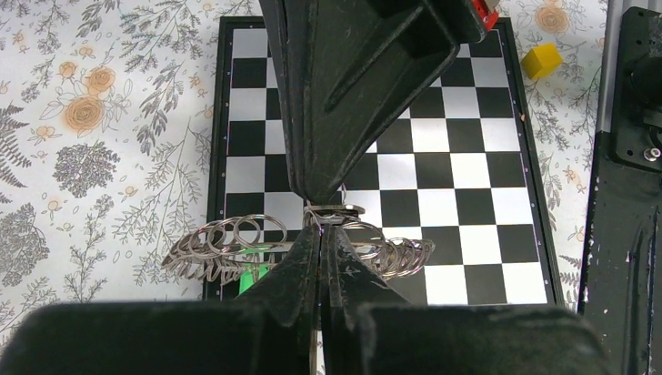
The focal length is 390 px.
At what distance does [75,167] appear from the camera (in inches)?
15.08

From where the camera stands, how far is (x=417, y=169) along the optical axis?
0.372 metres

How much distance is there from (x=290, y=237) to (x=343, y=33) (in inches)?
9.50

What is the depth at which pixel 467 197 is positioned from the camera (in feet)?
1.203

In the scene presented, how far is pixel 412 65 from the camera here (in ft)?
0.489

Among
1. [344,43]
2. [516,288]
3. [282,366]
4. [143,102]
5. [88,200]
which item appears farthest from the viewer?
[143,102]

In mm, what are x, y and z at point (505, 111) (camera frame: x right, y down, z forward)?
(177, -77, 394)

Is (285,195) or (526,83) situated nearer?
(285,195)

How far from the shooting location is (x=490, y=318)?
3.3cm

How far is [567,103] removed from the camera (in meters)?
0.422

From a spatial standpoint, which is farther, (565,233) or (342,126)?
(565,233)

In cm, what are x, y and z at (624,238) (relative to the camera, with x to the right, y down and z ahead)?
(28.9, 5.1, 38.0)

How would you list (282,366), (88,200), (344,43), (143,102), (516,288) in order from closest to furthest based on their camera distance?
1. (282,366)
2. (344,43)
3. (516,288)
4. (88,200)
5. (143,102)

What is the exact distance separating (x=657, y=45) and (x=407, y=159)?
0.280 m

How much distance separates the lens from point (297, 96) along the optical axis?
0.133 metres

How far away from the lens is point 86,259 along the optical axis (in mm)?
359

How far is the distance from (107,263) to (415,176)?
297 mm

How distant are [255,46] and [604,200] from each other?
0.389 meters

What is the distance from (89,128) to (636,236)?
558mm

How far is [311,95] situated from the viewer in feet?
0.435

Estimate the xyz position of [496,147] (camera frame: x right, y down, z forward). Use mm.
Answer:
(162, -39, 382)

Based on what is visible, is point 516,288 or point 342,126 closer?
point 342,126

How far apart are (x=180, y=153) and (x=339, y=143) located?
291mm
